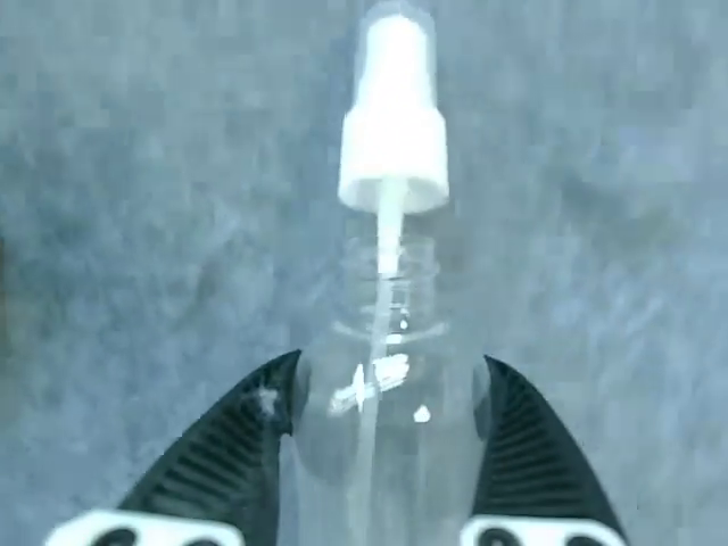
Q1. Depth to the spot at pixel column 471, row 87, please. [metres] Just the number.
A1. 0.129

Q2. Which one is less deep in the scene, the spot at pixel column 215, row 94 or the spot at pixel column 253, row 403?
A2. spot at pixel column 253, row 403

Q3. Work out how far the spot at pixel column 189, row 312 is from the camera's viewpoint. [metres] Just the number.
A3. 0.143

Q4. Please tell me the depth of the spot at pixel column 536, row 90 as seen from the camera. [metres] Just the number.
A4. 0.127

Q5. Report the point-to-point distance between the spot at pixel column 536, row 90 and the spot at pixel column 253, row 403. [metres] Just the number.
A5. 0.099

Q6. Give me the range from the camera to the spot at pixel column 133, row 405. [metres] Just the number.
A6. 0.146

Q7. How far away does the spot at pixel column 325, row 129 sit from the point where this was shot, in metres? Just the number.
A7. 0.134

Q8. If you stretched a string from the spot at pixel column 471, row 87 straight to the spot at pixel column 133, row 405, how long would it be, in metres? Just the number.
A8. 0.127

